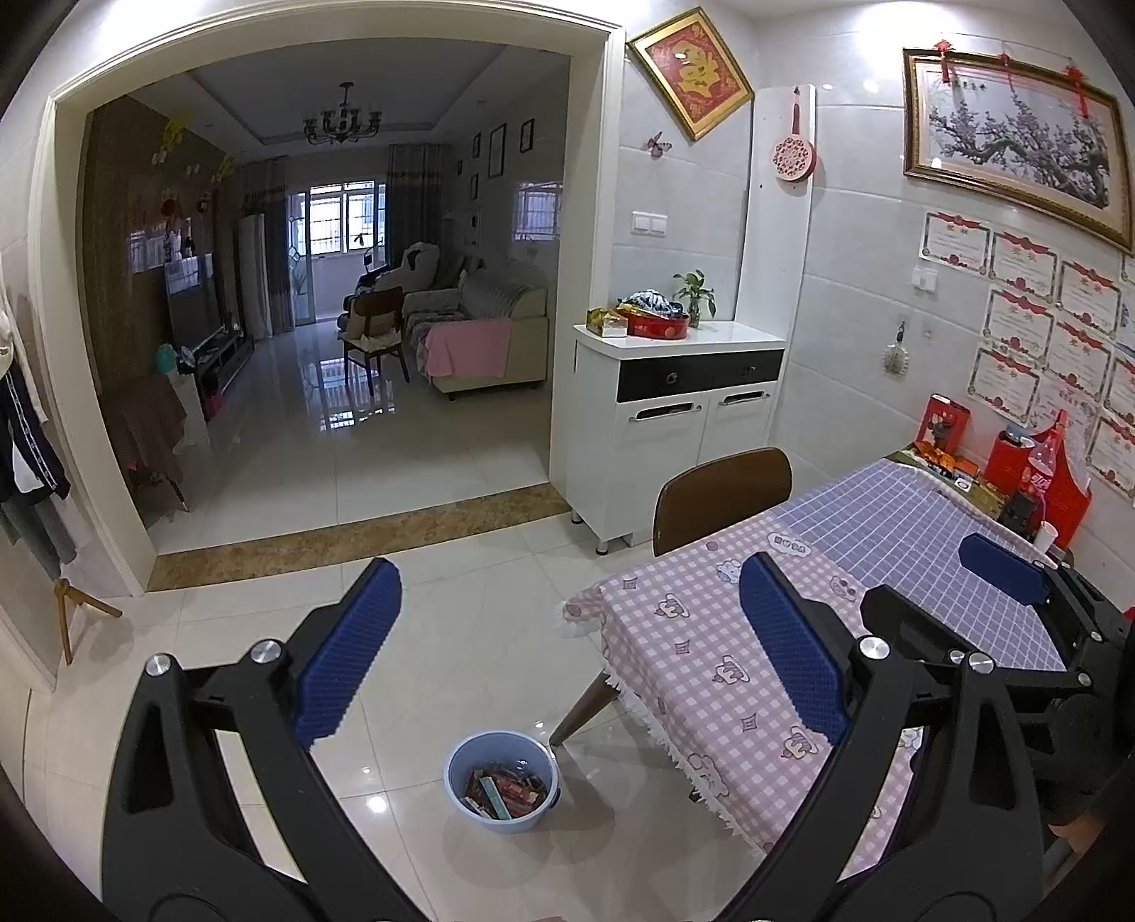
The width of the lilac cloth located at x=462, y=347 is 1.3 feet.
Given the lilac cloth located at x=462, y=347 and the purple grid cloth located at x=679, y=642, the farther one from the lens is the lilac cloth.
